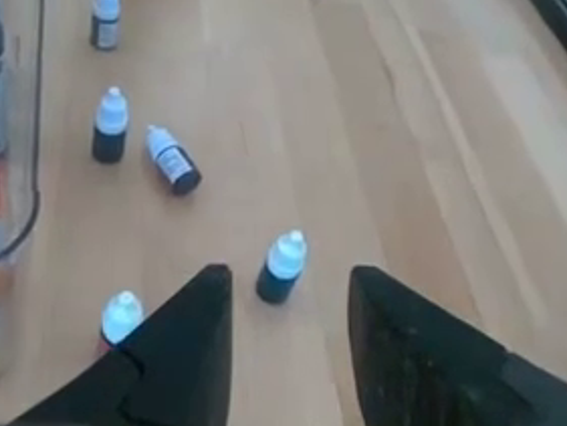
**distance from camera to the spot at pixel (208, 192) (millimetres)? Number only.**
386

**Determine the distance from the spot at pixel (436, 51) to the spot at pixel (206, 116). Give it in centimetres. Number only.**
23.1

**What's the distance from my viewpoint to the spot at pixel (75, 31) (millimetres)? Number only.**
450

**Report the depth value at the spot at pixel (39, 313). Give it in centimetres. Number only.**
30.6

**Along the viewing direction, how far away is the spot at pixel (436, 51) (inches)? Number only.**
21.9

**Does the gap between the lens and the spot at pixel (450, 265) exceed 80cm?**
no

